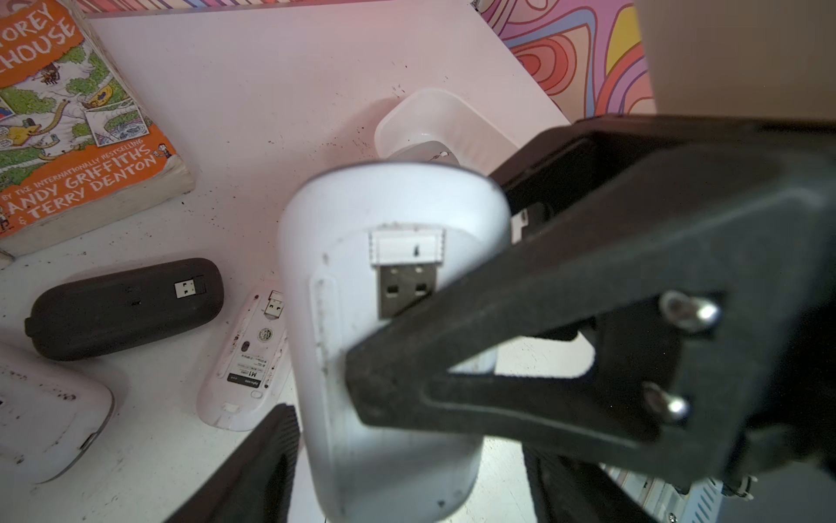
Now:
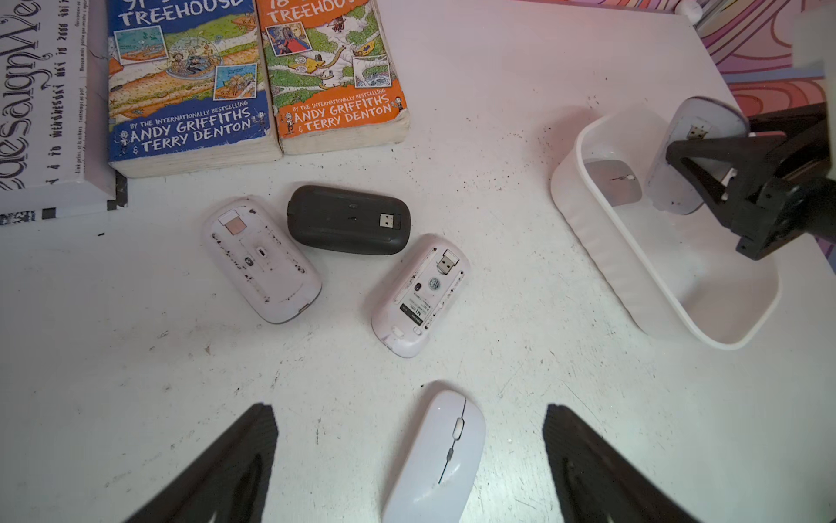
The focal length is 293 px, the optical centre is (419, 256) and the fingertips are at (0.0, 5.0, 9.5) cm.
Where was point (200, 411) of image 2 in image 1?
out of view
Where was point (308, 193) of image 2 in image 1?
[55, 299]
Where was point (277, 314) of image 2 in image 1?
[46, 469]
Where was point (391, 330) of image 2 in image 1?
[221, 410]
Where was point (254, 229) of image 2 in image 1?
out of view
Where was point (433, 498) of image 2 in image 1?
out of view
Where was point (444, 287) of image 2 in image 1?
[279, 332]
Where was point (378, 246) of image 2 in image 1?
[183, 322]
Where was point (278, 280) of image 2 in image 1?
[33, 426]
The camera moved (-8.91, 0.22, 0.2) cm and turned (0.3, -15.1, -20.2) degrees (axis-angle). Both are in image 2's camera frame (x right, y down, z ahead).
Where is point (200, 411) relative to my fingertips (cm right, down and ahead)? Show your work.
In image 1: out of view, so can't triangulate
Depth ≈ 22.4 cm
Right of the camera ≈ -16.8 cm
Down from the camera ≈ 11.2 cm
Offset = (right, down, depth) − fingertips = (-16.8, 11.2, 22.4) − (0.0, 5.0, 9.5) = (-16.8, 6.2, 12.9) cm
If I closed now, would that point be between the fingertips? no
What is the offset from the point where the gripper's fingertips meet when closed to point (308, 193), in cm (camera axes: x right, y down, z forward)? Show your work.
In image 1: (55, 299)
Lens distortion: small
With the camera's turn undone = (55, 299) rotated by (-0.3, 15.1, 20.2) degrees = (210, 203)
Parallax in x = 210 − 308 = -98 px
Pixels from centre = 210 − 419 = -209 px
Depth = (focal length × move right − pixels from centre × move ahead) ÷ parallax = (293 × (-8.91) − (-209) × 0.2) ÷ (-98) = (-2610.63 − (-41.8)) ÷ (-98) = -2568.83 ÷ (-98) = 26.2 cm
Right of the camera ≈ -9.9 cm
Down from the camera ≈ -5.3 cm
Offset = (right, down, depth) − fingertips = (-9.9, -5.3, 26.2) − (0.0, 5.0, 9.5) = (-9.9, -10.3, 16.7) cm
If I closed now, would that point be between the fingertips? no
